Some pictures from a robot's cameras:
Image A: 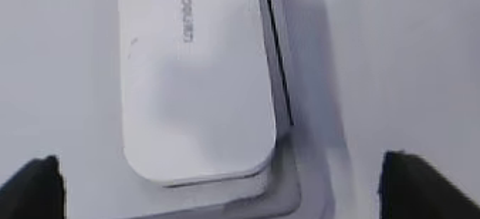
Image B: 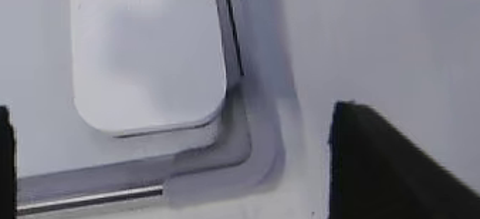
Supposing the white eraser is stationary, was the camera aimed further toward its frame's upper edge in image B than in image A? no
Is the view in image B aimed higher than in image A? no
